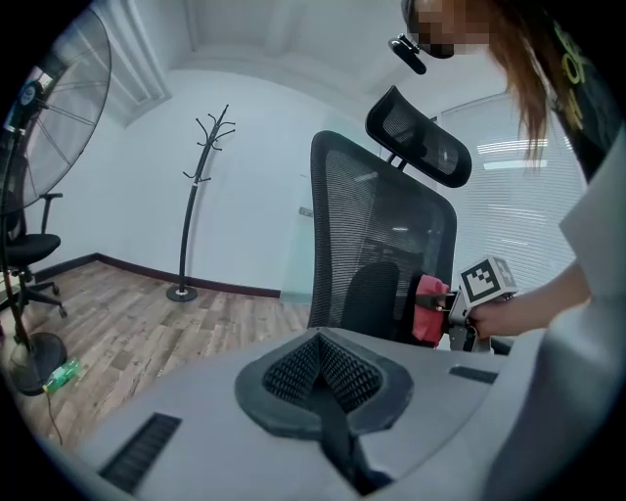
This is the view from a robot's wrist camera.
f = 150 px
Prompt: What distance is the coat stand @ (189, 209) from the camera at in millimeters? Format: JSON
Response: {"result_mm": 1009}

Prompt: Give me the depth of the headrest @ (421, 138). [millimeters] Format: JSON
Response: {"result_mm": 287}

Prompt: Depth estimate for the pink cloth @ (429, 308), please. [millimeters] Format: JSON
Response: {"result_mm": 231}

